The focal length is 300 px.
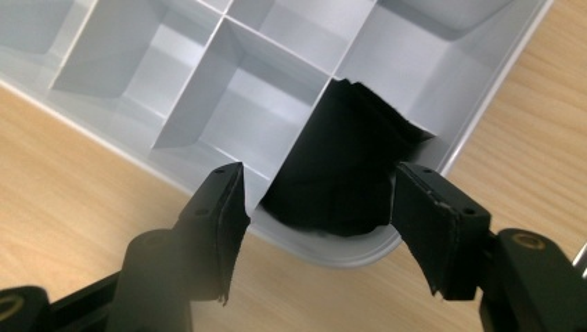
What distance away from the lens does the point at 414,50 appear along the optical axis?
7.68 inches

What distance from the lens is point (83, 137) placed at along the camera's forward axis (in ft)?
0.695

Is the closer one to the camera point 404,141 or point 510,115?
point 404,141

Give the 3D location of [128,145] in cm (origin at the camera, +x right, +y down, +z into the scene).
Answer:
(-7.6, -0.9, 13.8)

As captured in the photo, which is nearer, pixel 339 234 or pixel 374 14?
pixel 339 234

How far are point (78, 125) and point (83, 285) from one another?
0.484 feet

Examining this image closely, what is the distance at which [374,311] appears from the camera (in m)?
0.208

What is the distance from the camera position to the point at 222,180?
8.6cm

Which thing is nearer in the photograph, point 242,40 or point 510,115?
point 242,40

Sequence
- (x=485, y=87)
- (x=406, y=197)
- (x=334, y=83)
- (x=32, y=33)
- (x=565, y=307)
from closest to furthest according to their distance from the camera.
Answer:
1. (x=565, y=307)
2. (x=406, y=197)
3. (x=485, y=87)
4. (x=334, y=83)
5. (x=32, y=33)

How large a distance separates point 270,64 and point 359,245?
12.6 cm

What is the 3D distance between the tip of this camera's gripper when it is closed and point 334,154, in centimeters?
6.3

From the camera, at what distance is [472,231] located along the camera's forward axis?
0.221 ft

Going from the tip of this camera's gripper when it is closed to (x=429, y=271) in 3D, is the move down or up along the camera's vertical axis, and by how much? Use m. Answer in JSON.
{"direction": "down", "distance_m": 0.022}

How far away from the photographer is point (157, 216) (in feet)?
0.694

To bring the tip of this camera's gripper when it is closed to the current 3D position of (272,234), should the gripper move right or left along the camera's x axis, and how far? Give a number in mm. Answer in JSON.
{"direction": "left", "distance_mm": 18}

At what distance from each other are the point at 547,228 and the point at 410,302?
10.3 cm

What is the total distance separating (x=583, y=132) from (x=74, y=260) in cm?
36.0

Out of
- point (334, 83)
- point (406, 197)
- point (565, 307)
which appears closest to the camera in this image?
point (565, 307)

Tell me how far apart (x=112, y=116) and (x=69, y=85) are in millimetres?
28

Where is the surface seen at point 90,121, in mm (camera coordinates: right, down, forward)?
(-97, -21, 143)

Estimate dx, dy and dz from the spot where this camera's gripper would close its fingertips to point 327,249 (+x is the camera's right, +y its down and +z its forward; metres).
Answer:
(0.007, 0.033, 0.029)

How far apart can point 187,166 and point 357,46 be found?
5.19 inches

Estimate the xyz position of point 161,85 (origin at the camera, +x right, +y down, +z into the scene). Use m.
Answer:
(-0.091, -0.055, 0.206)

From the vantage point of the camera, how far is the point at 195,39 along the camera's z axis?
20.3cm

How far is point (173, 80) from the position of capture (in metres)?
0.206

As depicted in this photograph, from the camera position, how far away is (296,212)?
16.7 centimetres
